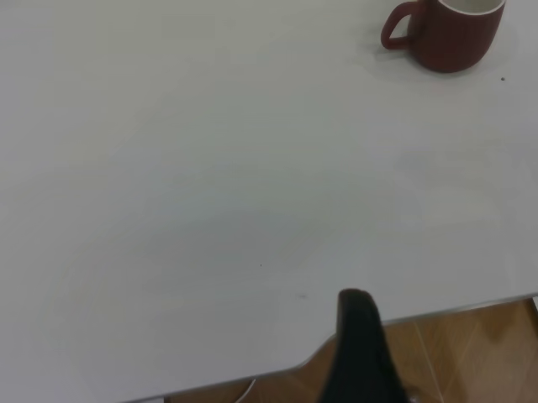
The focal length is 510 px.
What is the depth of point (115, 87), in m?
0.584
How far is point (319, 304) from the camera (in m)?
0.479
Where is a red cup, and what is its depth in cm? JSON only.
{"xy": [450, 33], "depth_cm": 54.1}
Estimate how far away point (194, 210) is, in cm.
52.0
